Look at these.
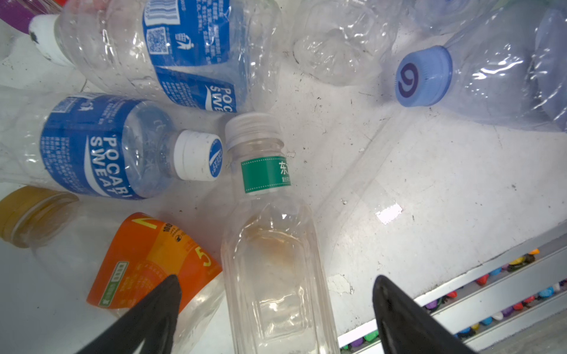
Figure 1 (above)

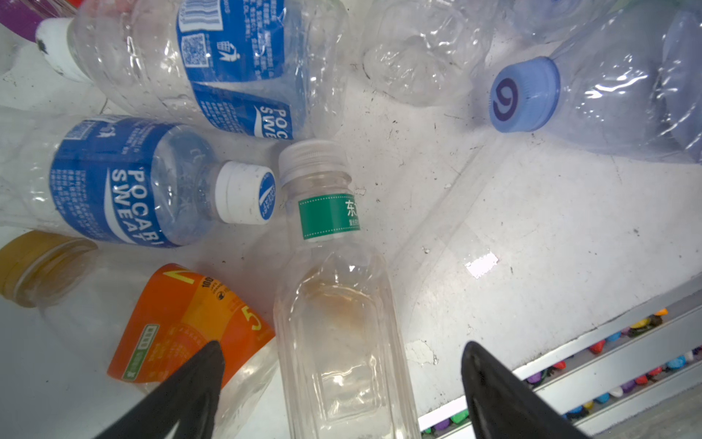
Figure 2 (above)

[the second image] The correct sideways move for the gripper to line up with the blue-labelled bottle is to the left.
